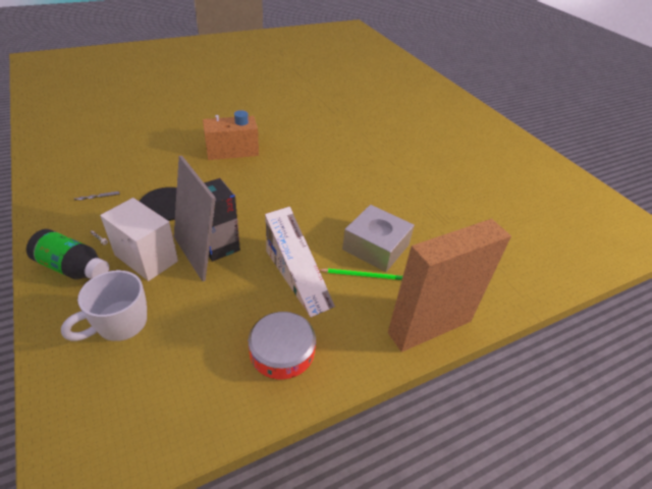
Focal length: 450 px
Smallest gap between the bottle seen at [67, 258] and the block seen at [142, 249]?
~2.5 centimeters

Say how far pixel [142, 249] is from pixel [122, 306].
~8.2 centimeters

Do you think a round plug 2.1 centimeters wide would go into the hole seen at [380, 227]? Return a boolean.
true

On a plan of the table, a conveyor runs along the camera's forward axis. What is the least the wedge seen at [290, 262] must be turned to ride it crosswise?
~60 degrees

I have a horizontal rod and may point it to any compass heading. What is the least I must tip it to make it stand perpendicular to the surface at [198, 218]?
~13 degrees

